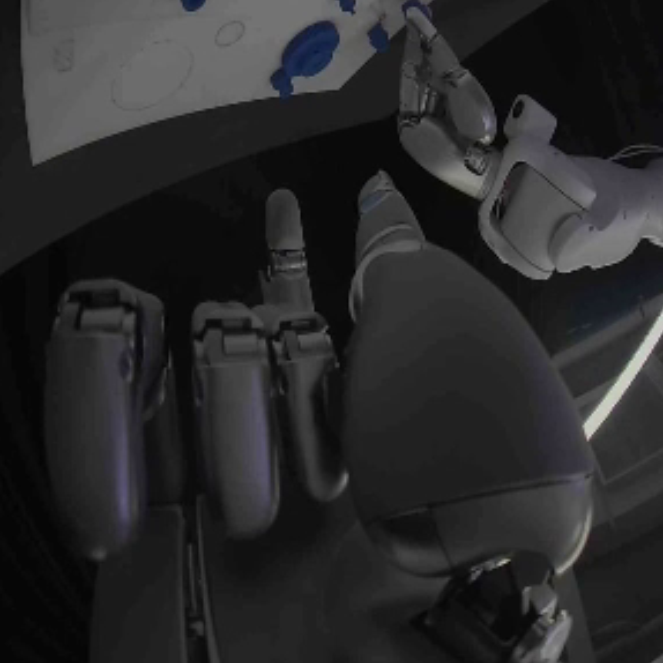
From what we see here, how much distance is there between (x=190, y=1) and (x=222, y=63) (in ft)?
0.375

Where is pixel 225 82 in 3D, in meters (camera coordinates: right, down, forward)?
(-0.100, -0.175, 0.231)

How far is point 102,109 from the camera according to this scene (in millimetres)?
161

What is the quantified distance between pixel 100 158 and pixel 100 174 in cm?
2.6

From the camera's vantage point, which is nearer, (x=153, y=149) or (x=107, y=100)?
(x=107, y=100)

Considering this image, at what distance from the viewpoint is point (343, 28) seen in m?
0.252

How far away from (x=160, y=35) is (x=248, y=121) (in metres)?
0.212

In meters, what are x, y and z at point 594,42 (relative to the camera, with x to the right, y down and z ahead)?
(1.099, -0.928, 0.744)

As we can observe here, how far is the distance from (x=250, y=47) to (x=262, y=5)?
0.140ft

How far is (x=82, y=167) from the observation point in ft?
0.668

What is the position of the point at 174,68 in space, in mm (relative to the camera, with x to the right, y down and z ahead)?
(-119, -148, 175)

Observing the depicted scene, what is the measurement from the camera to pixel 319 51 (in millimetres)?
240

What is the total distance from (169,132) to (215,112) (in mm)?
52

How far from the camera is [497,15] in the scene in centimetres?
39.9

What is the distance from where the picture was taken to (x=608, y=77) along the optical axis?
769mm

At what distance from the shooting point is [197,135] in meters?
0.295

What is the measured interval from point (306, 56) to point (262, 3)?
3.27 inches

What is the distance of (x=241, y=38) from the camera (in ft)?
0.621

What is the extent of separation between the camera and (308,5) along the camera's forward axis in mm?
193
